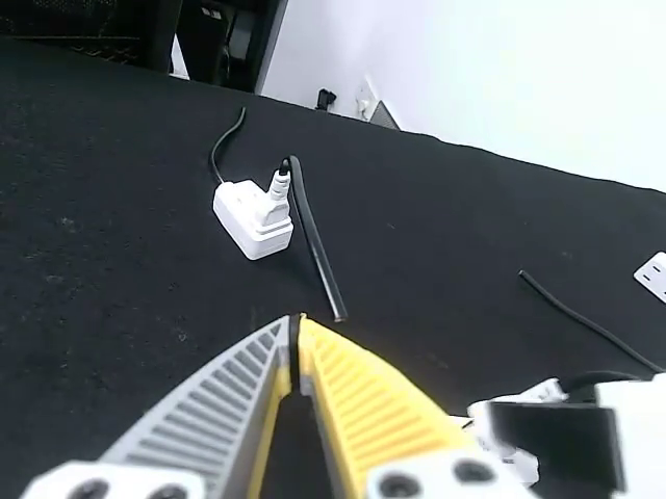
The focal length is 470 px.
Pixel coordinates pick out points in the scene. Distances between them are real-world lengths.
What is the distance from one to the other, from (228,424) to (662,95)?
2.630 ft

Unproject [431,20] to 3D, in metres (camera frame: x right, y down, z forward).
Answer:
(0.248, -0.507, 1.068)

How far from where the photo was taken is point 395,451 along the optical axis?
0.265 feet

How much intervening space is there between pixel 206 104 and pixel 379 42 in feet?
3.228

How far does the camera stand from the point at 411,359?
10.46 inches

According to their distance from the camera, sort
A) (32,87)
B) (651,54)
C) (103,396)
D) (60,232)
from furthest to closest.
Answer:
(651,54)
(32,87)
(60,232)
(103,396)

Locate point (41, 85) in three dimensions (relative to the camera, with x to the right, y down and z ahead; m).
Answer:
(-0.189, -0.107, 0.318)

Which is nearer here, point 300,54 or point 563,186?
point 563,186

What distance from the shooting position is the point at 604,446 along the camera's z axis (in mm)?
137

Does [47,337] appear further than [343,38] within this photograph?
No

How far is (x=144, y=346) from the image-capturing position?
0.212 meters

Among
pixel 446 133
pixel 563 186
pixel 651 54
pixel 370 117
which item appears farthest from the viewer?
pixel 370 117

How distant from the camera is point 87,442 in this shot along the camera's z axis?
17.8 centimetres

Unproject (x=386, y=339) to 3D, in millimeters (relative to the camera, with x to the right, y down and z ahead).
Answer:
(37, 54, 269)

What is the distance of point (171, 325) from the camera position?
0.735 feet

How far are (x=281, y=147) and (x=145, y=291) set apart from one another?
0.174 meters

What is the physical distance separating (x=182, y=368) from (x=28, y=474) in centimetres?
6.7

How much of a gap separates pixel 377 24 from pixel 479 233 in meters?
1.029

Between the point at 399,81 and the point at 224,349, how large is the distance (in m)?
1.072

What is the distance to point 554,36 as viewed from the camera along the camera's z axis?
0.809 m

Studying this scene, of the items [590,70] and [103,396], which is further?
[590,70]

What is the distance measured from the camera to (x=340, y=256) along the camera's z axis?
30.0cm

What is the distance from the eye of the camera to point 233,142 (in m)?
0.347
